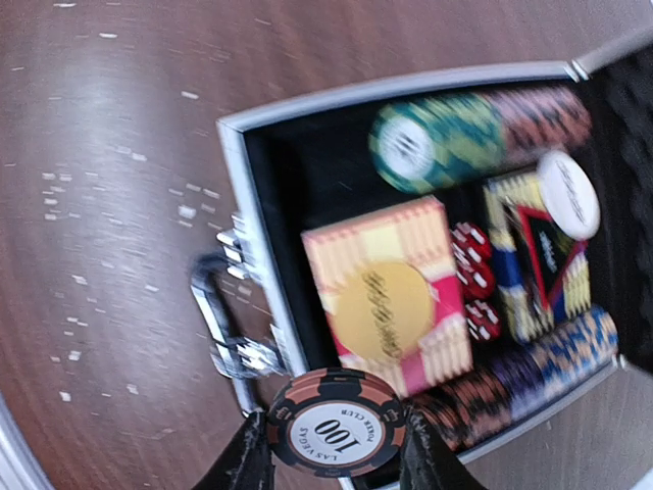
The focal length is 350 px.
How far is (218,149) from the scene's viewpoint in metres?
0.164

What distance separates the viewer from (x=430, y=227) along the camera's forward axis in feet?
0.514

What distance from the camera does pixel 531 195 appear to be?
0.534 ft

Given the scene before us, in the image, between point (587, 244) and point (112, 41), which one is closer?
point (112, 41)

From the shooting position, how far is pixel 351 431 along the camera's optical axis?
8.3 centimetres

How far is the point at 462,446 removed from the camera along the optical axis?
154 millimetres

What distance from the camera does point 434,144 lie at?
0.457 feet

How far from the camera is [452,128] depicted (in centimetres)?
13.8

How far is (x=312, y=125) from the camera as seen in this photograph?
0.487 feet

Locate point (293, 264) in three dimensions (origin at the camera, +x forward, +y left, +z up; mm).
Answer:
(138, 15, -9)

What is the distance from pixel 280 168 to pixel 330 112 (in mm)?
33

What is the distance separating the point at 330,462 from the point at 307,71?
175 mm

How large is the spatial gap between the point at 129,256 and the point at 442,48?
0.213 meters

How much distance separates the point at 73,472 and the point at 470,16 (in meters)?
0.410

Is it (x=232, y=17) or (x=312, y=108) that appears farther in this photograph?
(x=232, y=17)

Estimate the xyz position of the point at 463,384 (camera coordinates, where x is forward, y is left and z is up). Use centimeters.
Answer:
(16.2, -6.9, -7.4)

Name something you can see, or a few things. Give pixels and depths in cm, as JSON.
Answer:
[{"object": "blue-yellow card box", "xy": [541, 256], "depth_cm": 15.5}, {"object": "metal handle", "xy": [209, 306], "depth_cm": 15.9}, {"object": "white dealer button", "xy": [568, 194], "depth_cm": 15.8}, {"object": "pink-yellow card box", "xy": [388, 296], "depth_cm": 15.1}]

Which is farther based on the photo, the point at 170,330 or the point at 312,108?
the point at 170,330
